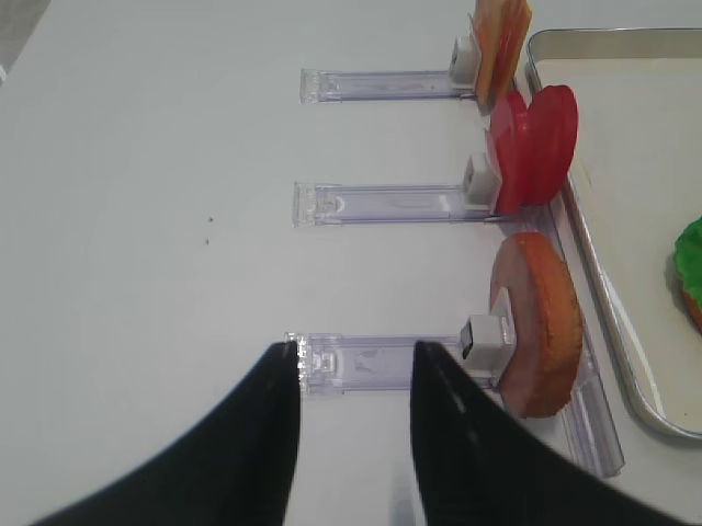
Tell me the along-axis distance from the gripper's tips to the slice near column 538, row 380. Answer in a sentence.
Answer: The gripper's remaining advance to be level with the slice near column 538, row 380 is 10.4cm.
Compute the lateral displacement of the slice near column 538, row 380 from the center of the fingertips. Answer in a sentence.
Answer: Laterally, the slice near column 538, row 380 lies away from the gripper tips by 8.6cm to the right.
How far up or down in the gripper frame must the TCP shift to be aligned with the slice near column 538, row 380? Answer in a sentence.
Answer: Seen from the wrist camera, the slice near column 538, row 380 sits off the gripper axis vertically, at 8.1cm down.
